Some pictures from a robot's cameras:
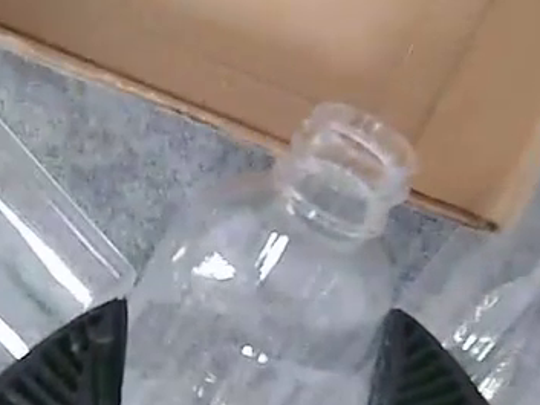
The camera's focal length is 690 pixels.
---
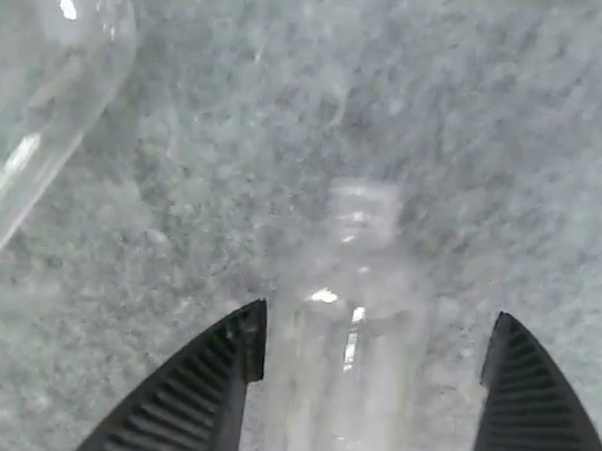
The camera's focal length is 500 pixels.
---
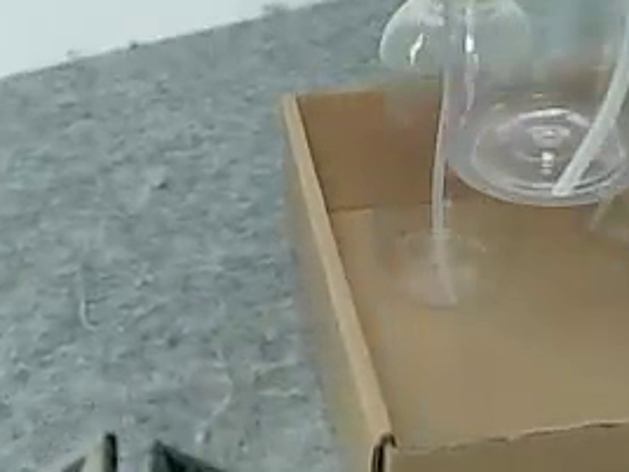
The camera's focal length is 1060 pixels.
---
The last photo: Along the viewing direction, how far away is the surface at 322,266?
Roughly 263mm from the viewpoint.

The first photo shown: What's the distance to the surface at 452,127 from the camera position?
Maybe 157mm.

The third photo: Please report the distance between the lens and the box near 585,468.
Maybe 221mm.

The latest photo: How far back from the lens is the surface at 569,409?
It's 279mm away.

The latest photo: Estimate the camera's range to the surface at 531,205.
Looks like 341mm.

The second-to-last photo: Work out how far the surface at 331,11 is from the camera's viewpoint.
Approximately 139mm.

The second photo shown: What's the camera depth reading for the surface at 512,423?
Its depth is about 89mm.

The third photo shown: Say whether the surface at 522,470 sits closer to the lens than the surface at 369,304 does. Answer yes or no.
Yes.

